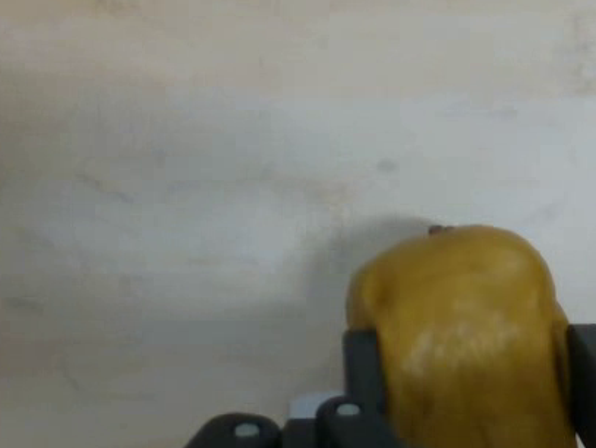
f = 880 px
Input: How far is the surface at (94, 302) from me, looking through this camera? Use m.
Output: 0.246 metres
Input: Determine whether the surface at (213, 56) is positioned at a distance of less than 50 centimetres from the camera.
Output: yes
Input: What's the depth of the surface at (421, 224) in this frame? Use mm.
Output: 251 millimetres
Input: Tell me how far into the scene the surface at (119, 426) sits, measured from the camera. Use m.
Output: 0.243 metres
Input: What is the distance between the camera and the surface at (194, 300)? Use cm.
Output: 24.7 centimetres
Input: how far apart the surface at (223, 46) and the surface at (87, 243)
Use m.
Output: 0.068 metres
